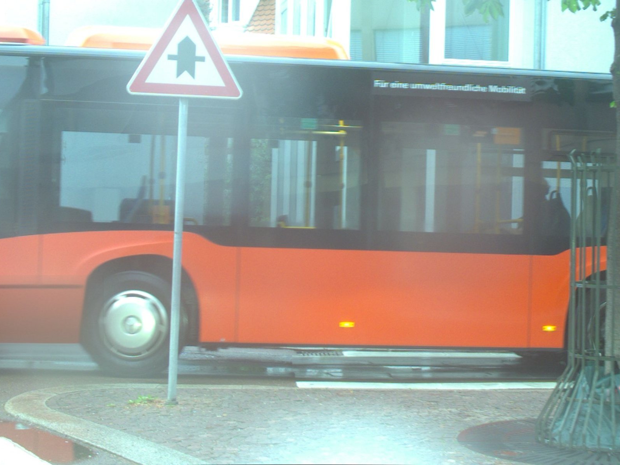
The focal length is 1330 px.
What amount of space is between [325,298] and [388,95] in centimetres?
265

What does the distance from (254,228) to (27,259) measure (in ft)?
6.45

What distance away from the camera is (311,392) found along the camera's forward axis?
1048 cm

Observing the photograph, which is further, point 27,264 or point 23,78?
point 27,264

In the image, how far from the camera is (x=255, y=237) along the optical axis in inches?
456

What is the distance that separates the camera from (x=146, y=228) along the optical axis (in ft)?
37.6

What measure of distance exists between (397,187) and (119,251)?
250 cm

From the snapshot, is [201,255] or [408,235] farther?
[408,235]

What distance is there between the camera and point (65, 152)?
37.3ft

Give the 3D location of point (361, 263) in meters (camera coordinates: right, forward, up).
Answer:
(0.45, 11.77, -0.27)

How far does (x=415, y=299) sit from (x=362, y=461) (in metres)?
4.23

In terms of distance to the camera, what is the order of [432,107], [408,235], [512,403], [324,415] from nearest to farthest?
[324,415], [512,403], [432,107], [408,235]

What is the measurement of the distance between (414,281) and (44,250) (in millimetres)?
3256

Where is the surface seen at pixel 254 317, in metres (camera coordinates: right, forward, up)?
(-0.48, 11.61, -0.74)

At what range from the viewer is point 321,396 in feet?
34.3

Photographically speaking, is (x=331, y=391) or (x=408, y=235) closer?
(x=331, y=391)

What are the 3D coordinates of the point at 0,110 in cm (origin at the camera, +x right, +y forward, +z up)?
(-264, 1128, 103)

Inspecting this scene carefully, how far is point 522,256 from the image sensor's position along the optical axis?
12021 mm

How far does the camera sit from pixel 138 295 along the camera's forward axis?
37.8 ft

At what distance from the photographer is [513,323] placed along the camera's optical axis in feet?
39.2

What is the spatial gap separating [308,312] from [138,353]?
1.54 meters

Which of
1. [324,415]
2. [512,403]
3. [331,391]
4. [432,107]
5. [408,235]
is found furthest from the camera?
[408,235]

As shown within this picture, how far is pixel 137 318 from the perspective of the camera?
11533 mm
